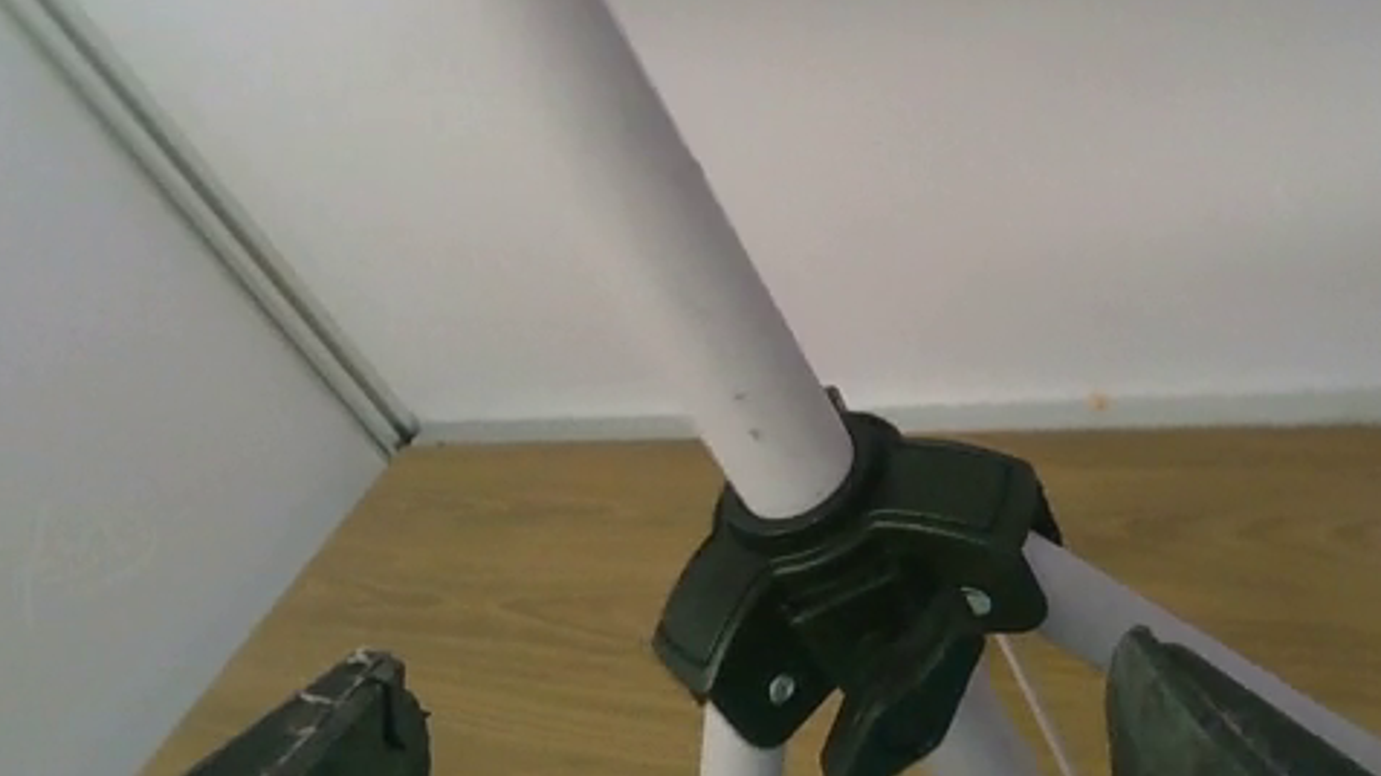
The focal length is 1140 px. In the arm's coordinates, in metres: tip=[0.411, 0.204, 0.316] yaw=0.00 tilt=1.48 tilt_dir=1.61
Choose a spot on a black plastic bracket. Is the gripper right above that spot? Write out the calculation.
Black plastic bracket: pixel (870, 595)
Spot straight below the gripper: below the picture
Error right in the picture ≈ -0.005 m
Error up in the picture ≈ 0.055 m
Picture right, in the arm's axes = (cos(yaw), sin(yaw)) = (cos(0.00), sin(0.00)) = (1.000, 0.000)
Picture up, in the arm's axes = (-sin(yaw), cos(yaw)) = (0.000, 1.000)
Move = error right × picture right + error up × picture up = -0.005 × (1.000, 0.000) + 0.055 × (0.000, 1.000) = (-0.005, 0.055) m
Goal = tip + move = (0.411, 0.204) + (-0.005, 0.055) = (0.406, 0.259) m
Length of the move = √((-0.005)² + 0.055²) = 0.055 m
Lined up (within 0.02 m)? 0.055 ≥ 0.02, so no
